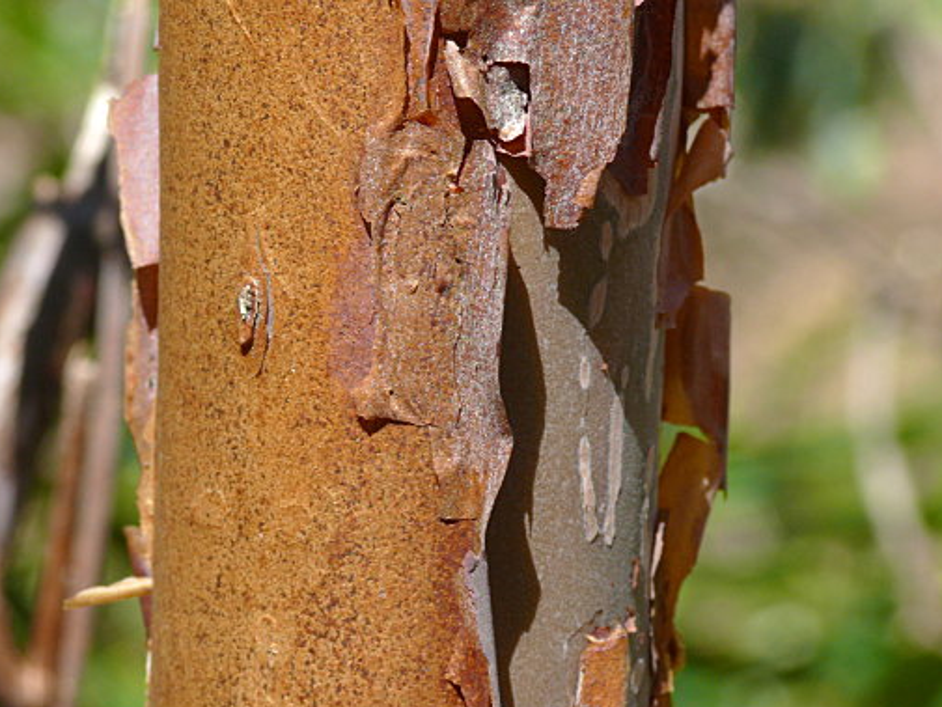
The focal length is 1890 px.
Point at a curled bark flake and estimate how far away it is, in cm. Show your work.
Location: (437, 303)
Endpoints: (418, 124), (456, 519)
Apparent span = sqrt((456 - 418)^2 + (519 - 124)^2) = 397 px
Physical span ≈ 5.4 cm
Depth = focal length * physical span / apparent span = 1890 * 5.4 / 397 = 25.7 cm
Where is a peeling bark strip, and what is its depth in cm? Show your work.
Location: (146, 295)
Endpoints: (138, 83), (146, 623)
Apparent span = sqrt((146 - 138)^2 + (623 - 83)^2) = 540 px
Physical span ≈ 8.5 cm
Depth = focal length * physical span / apparent span = 1890 * 8.5 / 540 = 29.8 cm
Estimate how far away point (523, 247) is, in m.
0.263
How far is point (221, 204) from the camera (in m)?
0.262
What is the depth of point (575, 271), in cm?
26.8
